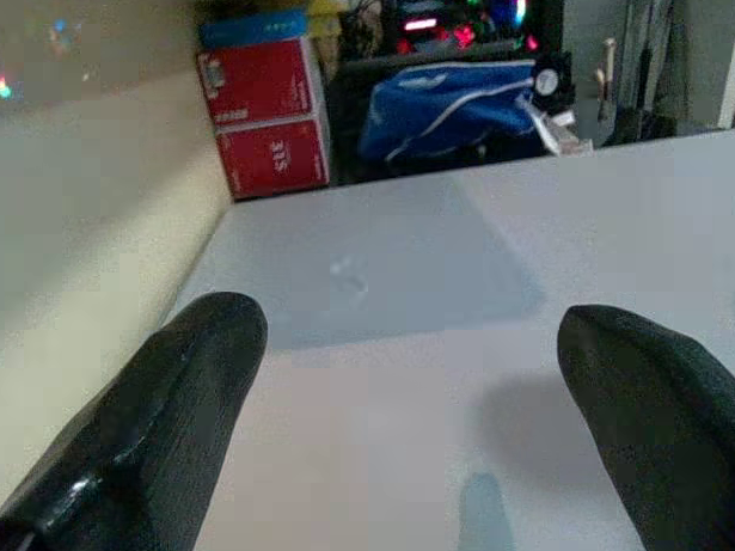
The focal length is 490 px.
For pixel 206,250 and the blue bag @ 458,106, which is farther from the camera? The blue bag @ 458,106.
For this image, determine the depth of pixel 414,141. 81.0 cm.
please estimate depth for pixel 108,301 36.3 cm.
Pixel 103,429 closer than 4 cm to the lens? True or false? False.
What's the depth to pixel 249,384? 9.6 cm.
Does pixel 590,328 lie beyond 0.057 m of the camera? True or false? True.
